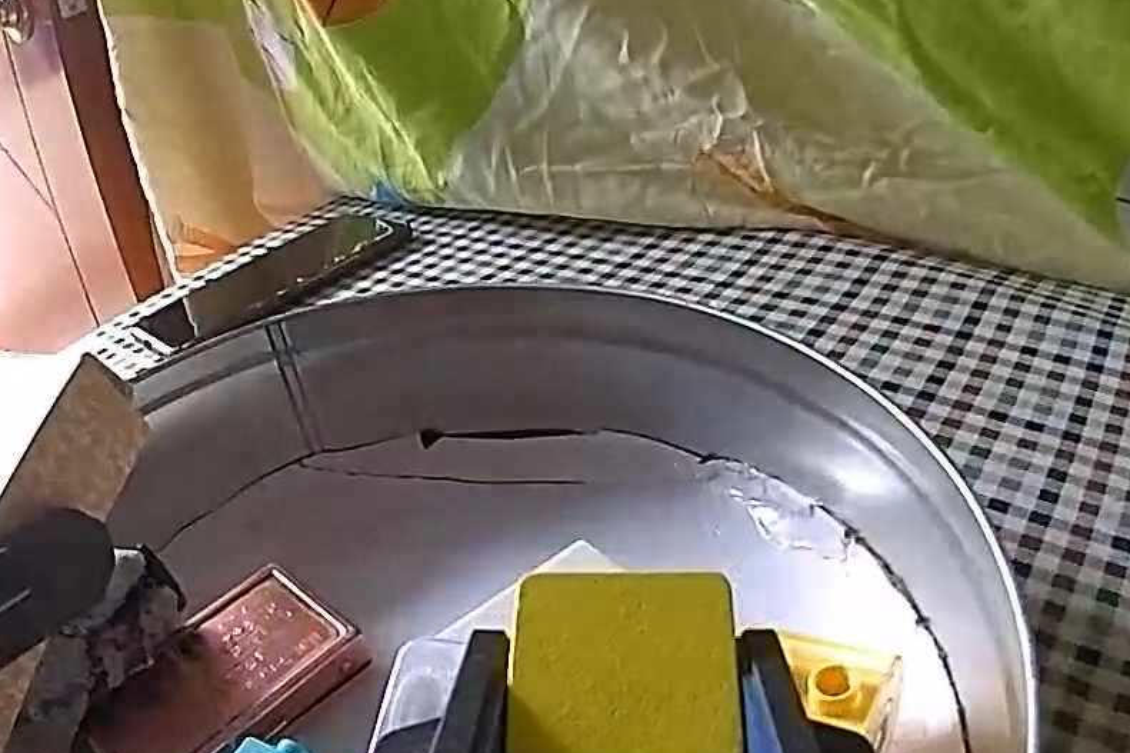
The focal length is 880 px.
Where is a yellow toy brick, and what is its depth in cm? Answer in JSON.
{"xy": [843, 683], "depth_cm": 15.1}
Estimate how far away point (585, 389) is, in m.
0.271
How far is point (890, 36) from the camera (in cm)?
33.1
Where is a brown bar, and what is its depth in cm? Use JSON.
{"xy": [243, 676], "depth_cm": 19.7}
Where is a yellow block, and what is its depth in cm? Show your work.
Pixel: (622, 683)
Edges: (508, 695), (739, 699)
Size in the image = √((739 - 508)² + (699 - 695)²) = 231 px
Real size ≈ 2.8 cm
Distance from the camera = focal length · real size / size in the image = 880 · 2.8 / 231 = 10.7 cm
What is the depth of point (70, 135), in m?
0.603
